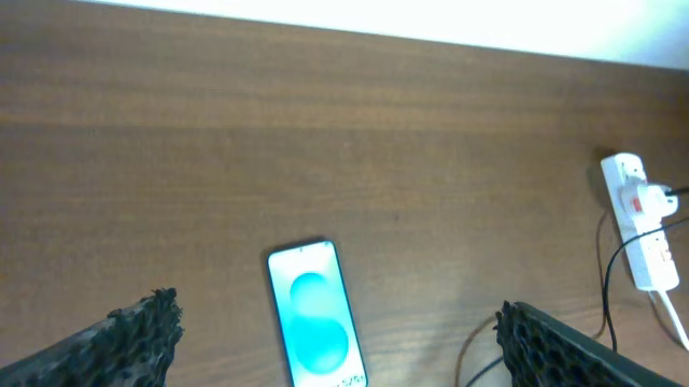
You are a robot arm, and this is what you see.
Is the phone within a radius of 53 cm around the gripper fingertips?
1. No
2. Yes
2
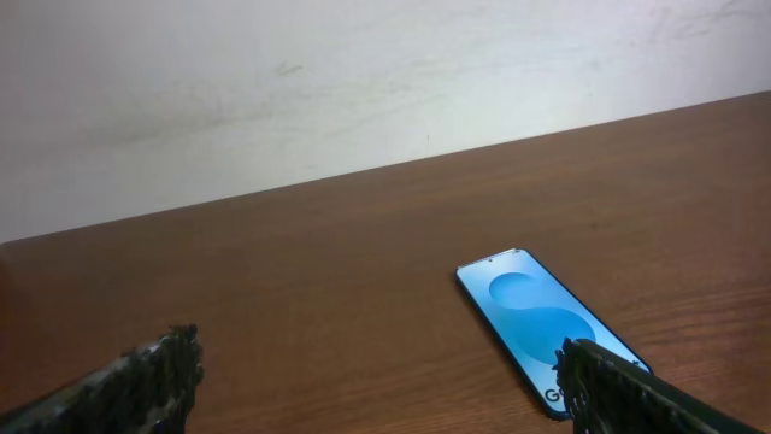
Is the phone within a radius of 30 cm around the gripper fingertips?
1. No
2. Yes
2
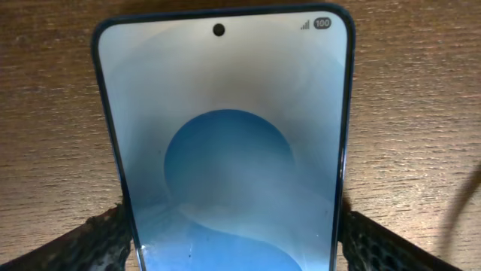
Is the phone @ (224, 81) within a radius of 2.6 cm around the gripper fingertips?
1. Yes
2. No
2
